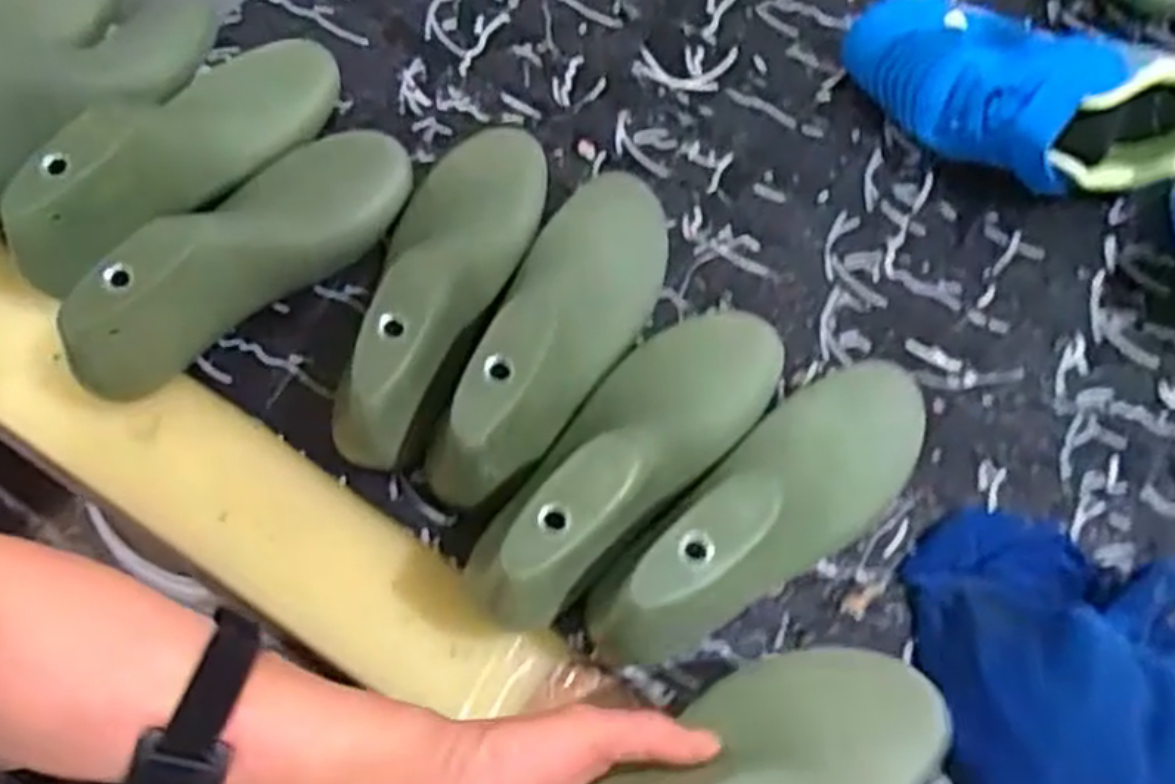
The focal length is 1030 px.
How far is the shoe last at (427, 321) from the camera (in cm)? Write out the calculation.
Endpoints: (522, 129), (341, 455)
True size ~ 21.4 cm
Size in pixels = sqrt((522 - 341)**2 + (455 - 129)**2) = 373 px
Distance from the camera = focal length * true size / size in pixels = 1030 * 21.4 / 373 = 59.1 cm
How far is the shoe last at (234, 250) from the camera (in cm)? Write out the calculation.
Endpoints: (67, 367), (402, 149)
True size ~ 23.6 cm
Size in pixels = sqrt((402 - 67)**2 + (367 - 149)**2) = 400 px
Distance from the camera = focal length * true size / size in pixels = 1030 * 23.6 / 400 = 60.8 cm
